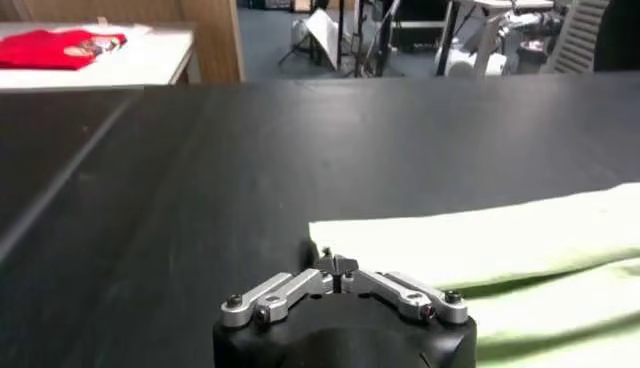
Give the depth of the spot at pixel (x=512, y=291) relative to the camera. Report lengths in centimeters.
Approximately 26.2 cm.
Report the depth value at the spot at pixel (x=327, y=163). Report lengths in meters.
Approximately 0.390 m.
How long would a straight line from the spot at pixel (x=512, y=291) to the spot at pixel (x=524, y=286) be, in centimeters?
Approximately 1.3 cm.
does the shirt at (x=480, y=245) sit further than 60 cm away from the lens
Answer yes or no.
No.
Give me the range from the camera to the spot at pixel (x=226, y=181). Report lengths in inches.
Approximately 14.2 in.
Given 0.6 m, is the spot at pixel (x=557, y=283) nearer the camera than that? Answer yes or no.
Yes.
